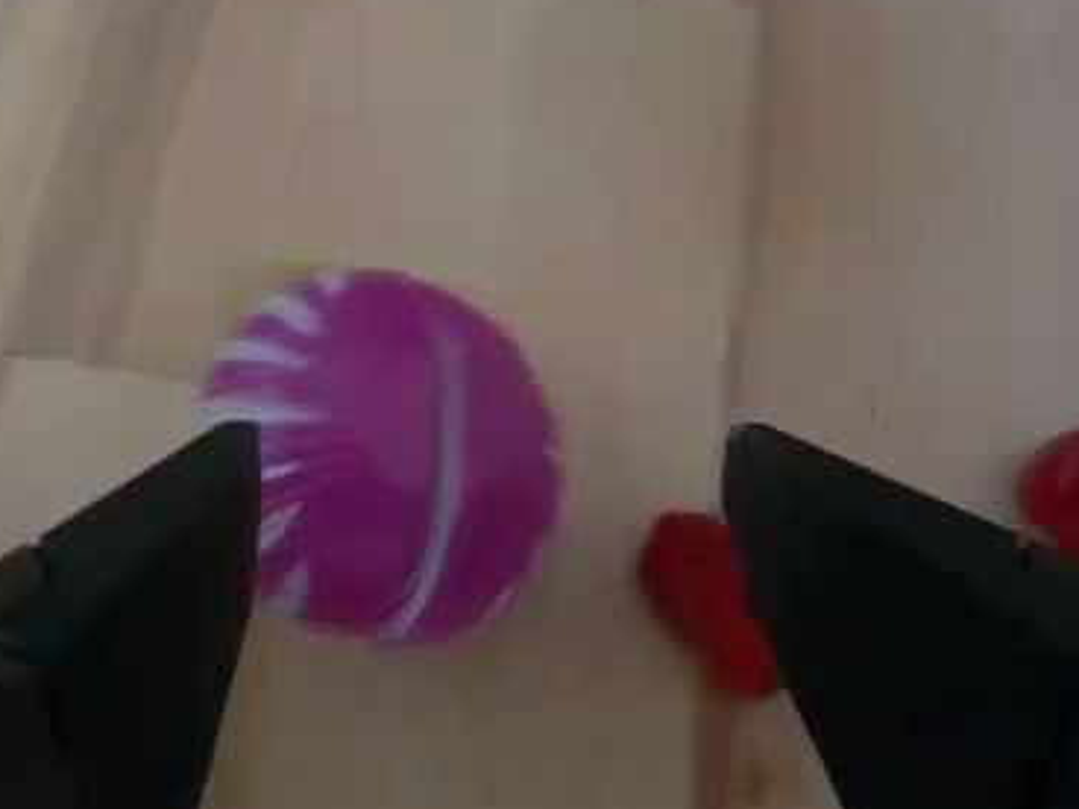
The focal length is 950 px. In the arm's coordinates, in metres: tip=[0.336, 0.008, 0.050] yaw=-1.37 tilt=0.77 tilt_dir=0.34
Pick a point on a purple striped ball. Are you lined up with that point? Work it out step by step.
Purple striped ball: pixel (388, 455)
Going straight down, the gripper lands at: (504, 516)
Offset right in the picture: about -0.015 m
Offset up in the picture: about 0.007 m
Picture right, in the arm's axes = (cos(yaw), sin(yaw)) = (cos(-1.37), sin(-1.37)) = (0.199, -0.980)
Picture up, in the arm's axes = (-sin(yaw), cos(yaw)) = (0.980, 0.199)
Move = offset right * picture right + offset up * picture up = -0.015 * (0.199, -0.980) + 0.007 * (0.980, 0.199) = (0.004, 0.016) m
Target = tip + move = (0.336, 0.008) + (0.004, 0.016) = (0.340, 0.024) m
Distance to move = sqrt(0.004^2 + 0.016^2) = 0.016 m
Lined up (within 0.02 m)? 0.016 < 0.02, so yes
